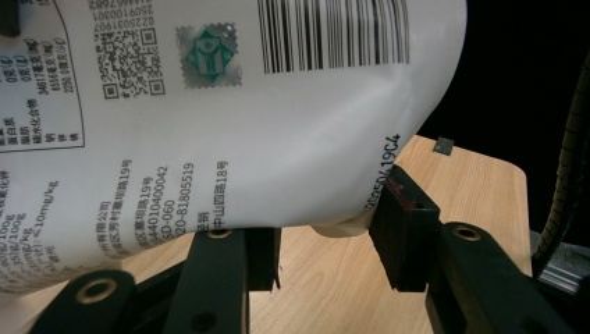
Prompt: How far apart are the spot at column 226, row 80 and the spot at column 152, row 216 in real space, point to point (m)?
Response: 0.033

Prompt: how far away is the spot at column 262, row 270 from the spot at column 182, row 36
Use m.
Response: 0.057

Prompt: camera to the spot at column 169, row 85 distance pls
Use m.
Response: 0.065

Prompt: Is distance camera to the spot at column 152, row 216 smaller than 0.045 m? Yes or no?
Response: no

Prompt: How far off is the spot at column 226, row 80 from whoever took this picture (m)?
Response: 0.065

